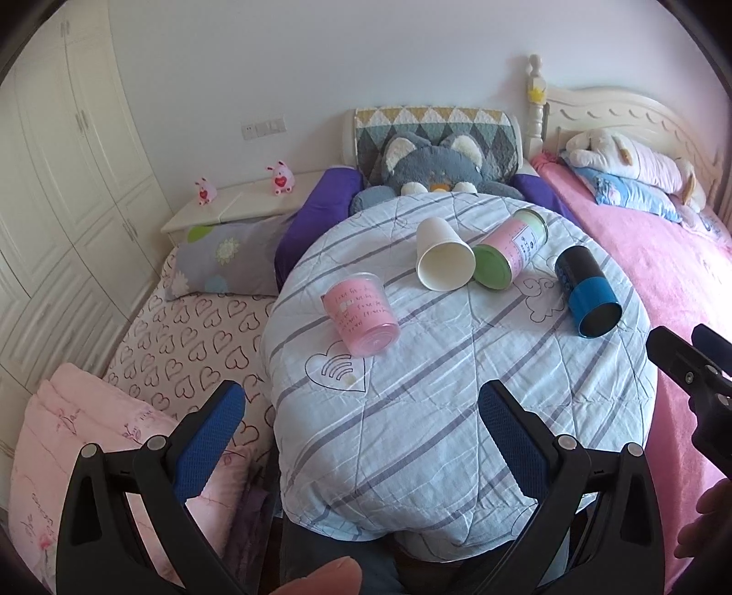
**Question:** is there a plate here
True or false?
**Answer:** false

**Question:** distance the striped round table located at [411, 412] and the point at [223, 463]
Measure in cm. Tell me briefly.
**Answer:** Close to 48.2cm.

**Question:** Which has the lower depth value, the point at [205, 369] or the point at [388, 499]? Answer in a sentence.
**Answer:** Pretty sure it's the point at [388, 499].

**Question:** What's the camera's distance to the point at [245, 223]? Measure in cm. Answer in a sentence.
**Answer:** Its depth is about 117.6cm.

